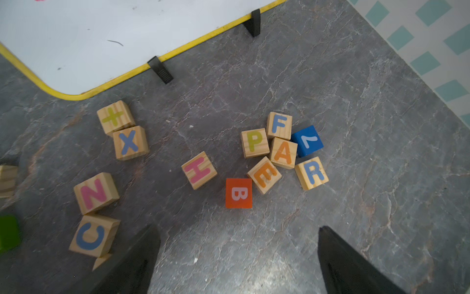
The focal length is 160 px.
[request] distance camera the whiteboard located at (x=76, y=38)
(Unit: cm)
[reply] ~15.0 cm.
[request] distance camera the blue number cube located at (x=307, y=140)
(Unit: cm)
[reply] ~20.6 cm.
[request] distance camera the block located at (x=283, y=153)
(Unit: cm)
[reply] ~19.9 cm.
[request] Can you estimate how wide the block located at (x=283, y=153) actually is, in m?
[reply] ~0.031 m.
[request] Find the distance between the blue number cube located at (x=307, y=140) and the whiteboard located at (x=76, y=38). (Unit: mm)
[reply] ~257 mm.
